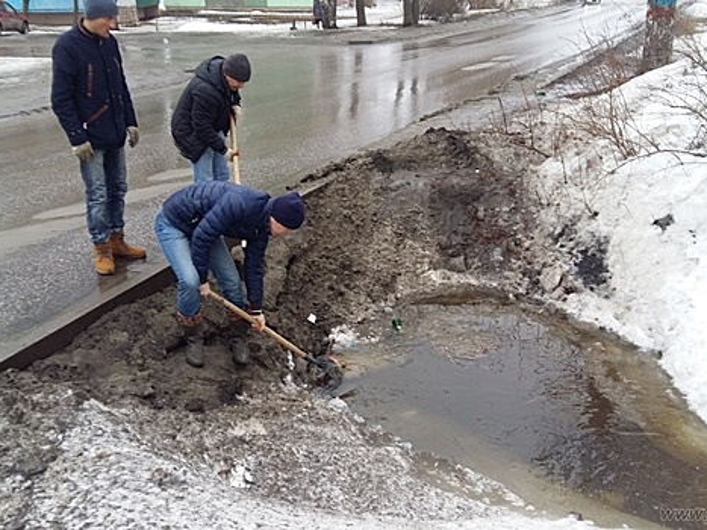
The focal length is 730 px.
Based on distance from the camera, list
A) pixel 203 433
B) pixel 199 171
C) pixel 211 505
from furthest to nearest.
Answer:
pixel 199 171, pixel 203 433, pixel 211 505

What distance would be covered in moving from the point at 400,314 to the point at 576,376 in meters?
1.63

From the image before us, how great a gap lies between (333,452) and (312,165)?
482cm

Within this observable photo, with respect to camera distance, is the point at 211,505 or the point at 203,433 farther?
the point at 203,433

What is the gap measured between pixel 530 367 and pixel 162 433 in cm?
290

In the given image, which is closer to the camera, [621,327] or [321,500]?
[321,500]

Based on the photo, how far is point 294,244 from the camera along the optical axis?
21.4ft

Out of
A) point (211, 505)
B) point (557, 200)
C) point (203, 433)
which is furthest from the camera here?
point (557, 200)

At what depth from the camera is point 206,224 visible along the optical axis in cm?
435

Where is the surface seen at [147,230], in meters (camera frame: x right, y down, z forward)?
(-1.79, -0.30, 6.38)

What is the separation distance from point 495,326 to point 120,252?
3.12m

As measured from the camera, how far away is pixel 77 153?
4.90m

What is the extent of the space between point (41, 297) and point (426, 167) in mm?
4409

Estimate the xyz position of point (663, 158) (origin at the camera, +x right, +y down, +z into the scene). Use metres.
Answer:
(2.95, -1.02, 6.87)

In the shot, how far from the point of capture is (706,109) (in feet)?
21.9

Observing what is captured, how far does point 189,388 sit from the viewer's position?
14.7 ft

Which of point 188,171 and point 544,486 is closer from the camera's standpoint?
point 544,486

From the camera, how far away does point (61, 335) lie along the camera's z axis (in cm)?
449

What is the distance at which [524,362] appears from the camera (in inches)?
222

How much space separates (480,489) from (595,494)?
2.22ft

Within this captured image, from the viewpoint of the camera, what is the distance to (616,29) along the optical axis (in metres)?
22.9

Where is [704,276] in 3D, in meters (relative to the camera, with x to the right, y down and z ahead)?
(2.80, 0.09, 5.74)

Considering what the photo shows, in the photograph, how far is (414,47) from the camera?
72.9 feet
